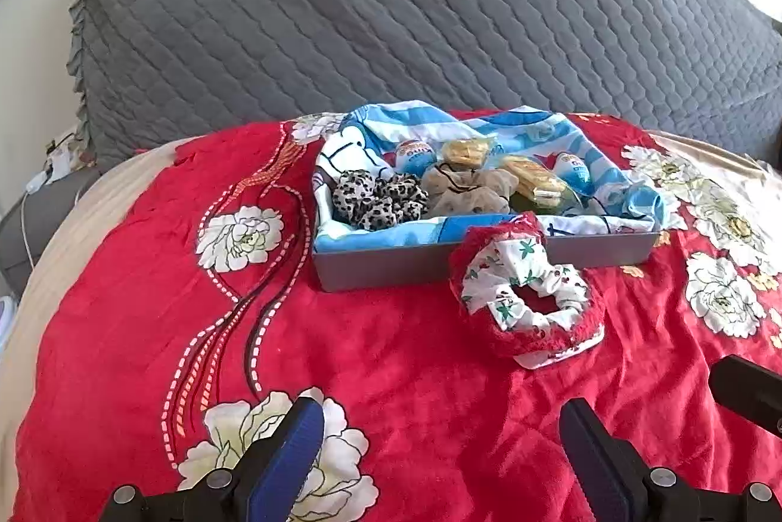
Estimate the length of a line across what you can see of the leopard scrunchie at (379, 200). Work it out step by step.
Physical size ~ 8.1 cm
Opposite edges: (331, 200), (427, 201)
Size in the image = sqrt((427 - 331)**2 + (201 - 200)**2) = 96 px
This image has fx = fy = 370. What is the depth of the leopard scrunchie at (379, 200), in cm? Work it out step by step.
Distance = focal length * physical size / size in the image = 370 * 8.1 / 96 = 31.2 cm
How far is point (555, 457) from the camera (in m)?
0.19
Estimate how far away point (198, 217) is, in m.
0.30
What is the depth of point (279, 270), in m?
0.28
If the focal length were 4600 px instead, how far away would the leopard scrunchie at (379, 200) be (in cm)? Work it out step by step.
Distance = focal length * physical size / size in the image = 4600 * 8.1 / 96 = 388.1 cm
